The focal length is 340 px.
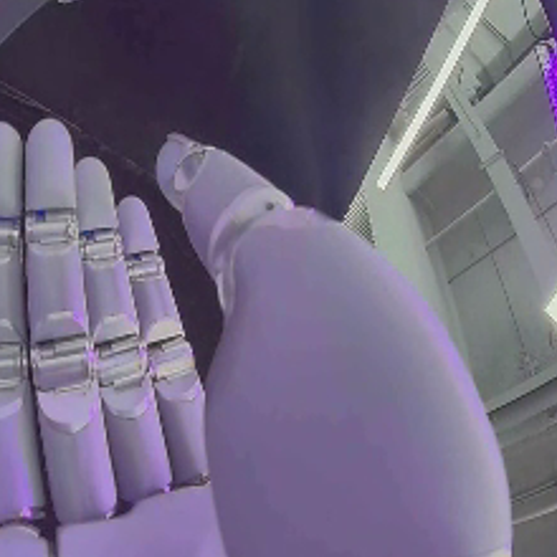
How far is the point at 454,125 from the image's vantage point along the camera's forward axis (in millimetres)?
2778

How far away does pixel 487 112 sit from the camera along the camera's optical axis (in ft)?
8.487

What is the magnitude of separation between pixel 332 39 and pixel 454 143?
2.453 m

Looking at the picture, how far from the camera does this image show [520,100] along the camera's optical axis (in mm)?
2423

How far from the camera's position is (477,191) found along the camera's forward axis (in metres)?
2.630

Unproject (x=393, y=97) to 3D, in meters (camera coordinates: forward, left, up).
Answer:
(1.062, -0.395, 0.480)

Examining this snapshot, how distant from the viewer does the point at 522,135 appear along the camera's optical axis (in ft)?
7.944

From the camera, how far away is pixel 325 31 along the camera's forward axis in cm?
86.6

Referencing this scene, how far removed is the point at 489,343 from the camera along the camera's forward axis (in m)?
2.431

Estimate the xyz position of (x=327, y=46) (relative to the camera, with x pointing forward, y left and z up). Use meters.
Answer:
(0.893, -0.152, 0.526)

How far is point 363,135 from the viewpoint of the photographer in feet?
3.610

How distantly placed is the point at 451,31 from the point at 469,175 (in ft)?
4.068

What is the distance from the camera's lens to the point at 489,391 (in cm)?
235.6

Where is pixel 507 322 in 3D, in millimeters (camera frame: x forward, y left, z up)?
(2329, -1770, -266)
